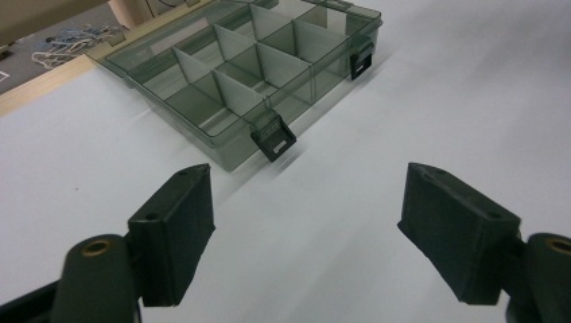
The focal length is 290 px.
Prompt: Taking depth into account, what's the distance between point (252, 155) and point (78, 222)?
Response: 13.5 centimetres

Prompt: Farther one, point (78, 222) or point (193, 230)?
Response: point (78, 222)

Prompt: distance from camera to point (42, 150)?
Response: 26.5 centimetres

